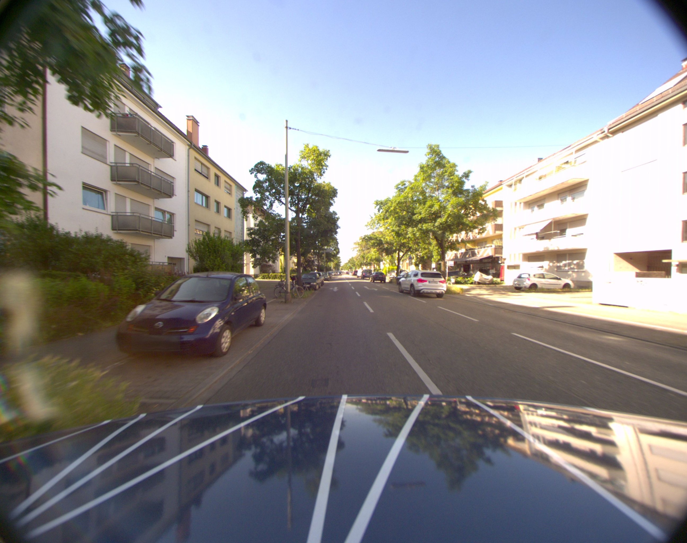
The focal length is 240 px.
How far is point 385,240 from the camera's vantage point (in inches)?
1140

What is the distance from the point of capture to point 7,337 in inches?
172

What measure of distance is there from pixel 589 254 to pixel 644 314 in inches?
472

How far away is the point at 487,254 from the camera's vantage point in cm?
2957

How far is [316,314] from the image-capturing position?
9.39m

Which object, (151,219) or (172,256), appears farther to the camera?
(172,256)

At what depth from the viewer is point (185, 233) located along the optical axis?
65.6 feet

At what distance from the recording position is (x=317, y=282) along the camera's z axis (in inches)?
767

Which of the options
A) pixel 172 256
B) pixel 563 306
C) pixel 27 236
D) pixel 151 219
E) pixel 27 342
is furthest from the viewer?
pixel 172 256

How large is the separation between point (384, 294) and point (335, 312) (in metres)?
8.33

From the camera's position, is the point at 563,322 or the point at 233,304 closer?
the point at 233,304

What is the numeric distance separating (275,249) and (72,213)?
9492 mm

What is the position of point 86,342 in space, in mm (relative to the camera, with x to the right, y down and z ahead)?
(-5861, 1545, 5480)

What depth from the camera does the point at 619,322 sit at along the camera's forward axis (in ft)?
27.6

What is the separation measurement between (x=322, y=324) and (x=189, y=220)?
18.5 meters

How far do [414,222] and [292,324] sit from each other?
13835 millimetres

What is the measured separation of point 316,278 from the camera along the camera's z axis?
20613 millimetres

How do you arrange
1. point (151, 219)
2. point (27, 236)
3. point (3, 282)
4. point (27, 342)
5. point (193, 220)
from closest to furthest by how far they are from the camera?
point (27, 342) → point (3, 282) → point (27, 236) → point (151, 219) → point (193, 220)

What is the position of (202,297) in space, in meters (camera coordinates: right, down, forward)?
(-3.42, 0.55, 5.80)

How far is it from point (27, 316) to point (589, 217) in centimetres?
2946

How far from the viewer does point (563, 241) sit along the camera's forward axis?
64.1 feet

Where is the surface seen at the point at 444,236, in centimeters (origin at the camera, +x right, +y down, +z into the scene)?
(701, -268, 1699)

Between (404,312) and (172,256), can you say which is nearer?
(404,312)
